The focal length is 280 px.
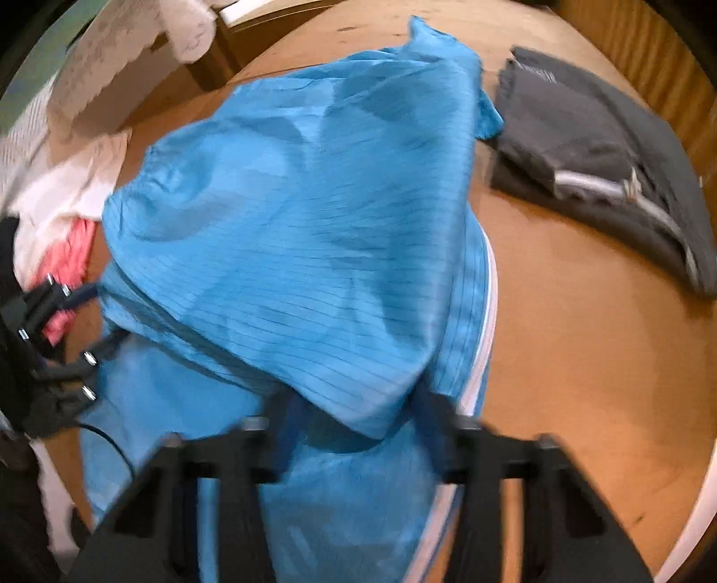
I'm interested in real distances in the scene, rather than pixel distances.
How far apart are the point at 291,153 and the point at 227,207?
63 millimetres

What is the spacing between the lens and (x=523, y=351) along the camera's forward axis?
5.48 inches

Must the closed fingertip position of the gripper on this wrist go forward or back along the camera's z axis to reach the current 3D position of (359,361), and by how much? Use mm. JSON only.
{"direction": "back", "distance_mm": 27}

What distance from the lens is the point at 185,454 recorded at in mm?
64

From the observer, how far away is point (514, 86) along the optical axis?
0.617 feet

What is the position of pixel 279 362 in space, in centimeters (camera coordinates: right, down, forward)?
(-3.3, 2.6, 10.9)

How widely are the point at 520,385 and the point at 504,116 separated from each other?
21.8cm

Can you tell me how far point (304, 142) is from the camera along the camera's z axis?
18.6cm

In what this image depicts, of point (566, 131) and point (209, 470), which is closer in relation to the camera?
point (209, 470)

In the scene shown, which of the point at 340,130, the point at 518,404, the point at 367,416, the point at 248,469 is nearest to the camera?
the point at 248,469

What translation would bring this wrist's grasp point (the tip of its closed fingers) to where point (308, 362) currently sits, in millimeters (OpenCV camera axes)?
(-21, -12, -24)

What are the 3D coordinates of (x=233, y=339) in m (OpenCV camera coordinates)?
(-0.060, 0.019, 0.121)

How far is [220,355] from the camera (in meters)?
0.14

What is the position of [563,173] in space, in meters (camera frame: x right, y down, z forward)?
(0.150, -0.092, 0.144)

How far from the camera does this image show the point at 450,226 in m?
0.11

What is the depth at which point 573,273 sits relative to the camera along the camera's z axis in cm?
14.5

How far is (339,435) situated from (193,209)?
7.28 inches

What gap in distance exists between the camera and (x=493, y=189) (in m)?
0.17

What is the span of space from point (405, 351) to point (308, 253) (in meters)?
0.07

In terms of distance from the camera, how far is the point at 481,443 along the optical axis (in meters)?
0.07

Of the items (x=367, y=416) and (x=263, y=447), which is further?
(x=367, y=416)

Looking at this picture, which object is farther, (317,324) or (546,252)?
(546,252)

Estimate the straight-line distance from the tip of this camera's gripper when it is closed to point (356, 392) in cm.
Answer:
3.2

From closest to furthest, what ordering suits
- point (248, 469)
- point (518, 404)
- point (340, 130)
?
point (248, 469)
point (518, 404)
point (340, 130)

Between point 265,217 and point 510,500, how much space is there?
236 mm

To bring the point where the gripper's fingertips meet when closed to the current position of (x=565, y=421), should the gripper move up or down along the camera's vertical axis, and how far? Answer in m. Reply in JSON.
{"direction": "down", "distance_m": 0.037}
